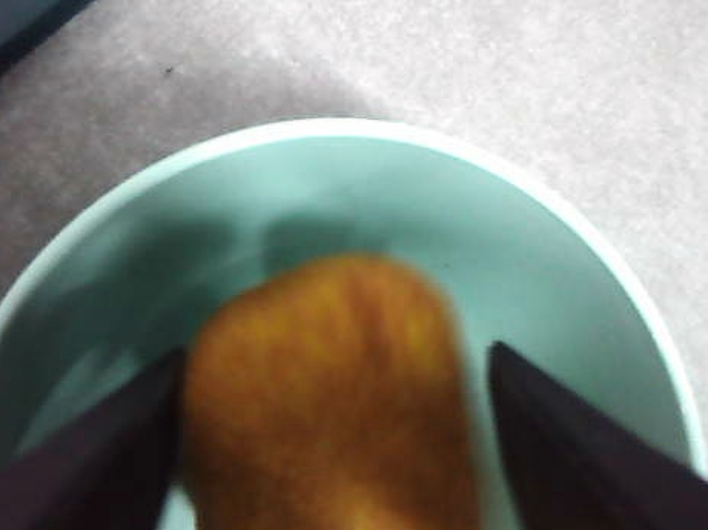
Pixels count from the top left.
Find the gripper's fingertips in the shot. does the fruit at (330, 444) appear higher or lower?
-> lower
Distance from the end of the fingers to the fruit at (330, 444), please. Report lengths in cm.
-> 2.4 centimeters
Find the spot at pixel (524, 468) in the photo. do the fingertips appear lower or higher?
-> higher
